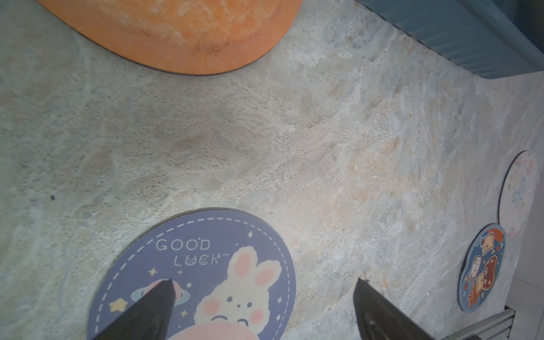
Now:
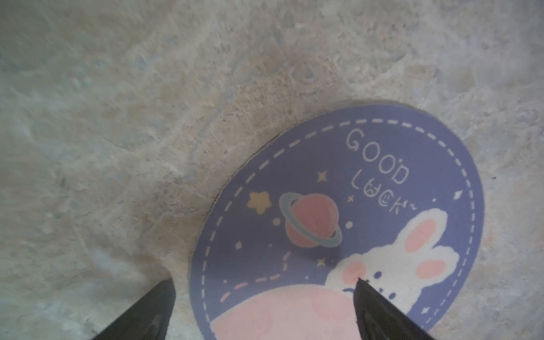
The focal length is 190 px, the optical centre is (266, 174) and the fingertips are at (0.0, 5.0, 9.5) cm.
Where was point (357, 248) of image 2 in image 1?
[204, 293]
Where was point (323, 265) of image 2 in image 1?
[187, 314]
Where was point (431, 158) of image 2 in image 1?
[218, 227]
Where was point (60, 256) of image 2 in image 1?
out of view
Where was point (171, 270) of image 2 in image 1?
out of view
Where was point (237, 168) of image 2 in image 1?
[93, 295]
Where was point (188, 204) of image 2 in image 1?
[71, 330]
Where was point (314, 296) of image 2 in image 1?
[193, 333]
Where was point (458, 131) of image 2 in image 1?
[229, 205]
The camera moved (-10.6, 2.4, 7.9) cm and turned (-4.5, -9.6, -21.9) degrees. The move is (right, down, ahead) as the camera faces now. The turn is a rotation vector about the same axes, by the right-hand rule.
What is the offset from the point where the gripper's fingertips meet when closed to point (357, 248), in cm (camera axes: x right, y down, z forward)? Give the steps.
Same point in image 1: (204, 293)
Lens distortion: small
Corrected for the turn = (204, 293) rotated by (4.5, 9.6, 21.9) degrees = (206, 245)
Shift in x = 206 - 357 = -151 px
Pixels from centre = 206 - 266 = -60 px
Depth = (focal length * move right - pixels from centre * move ahead) / shift = (190 * (-10.6) - (-60) * 7.9) / (-151) = (-2014 - (-474)) / (-151) = -1540 / (-151) = 10.2 cm
Right of the camera ≈ 4.9 cm
Down from the camera ≈ 3.7 cm
Offset = (right, down, depth) - fingertips = (4.9, 3.7, 10.2) - (0.0, 5.0, 9.5) = (4.9, -1.3, 0.7) cm
Between the fingers? maybe
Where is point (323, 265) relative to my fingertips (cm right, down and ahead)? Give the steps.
Same point in image 1: (187, 314)
Lens distortion: small
Corrected for the turn = (187, 314) rotated by (4.5, 9.6, 21.9) degrees = (186, 255)
Shift in x = 186 - 323 = -137 px
Pixels from centre = 186 - 266 = -80 px
Depth = (focal length * move right - pixels from centre * move ahead) / shift = (190 * (-10.6) - (-80) * 7.9) / (-137) = (-2014 - (-632)) / (-137) = -1382 / (-137) = 10.1 cm
Right of the camera ≈ 3.0 cm
Down from the camera ≈ 4.5 cm
Offset = (right, down, depth) - fingertips = (3.0, 4.5, 10.1) - (0.0, 5.0, 9.5) = (3.0, -0.5, 0.6) cm
Between the fingers? maybe
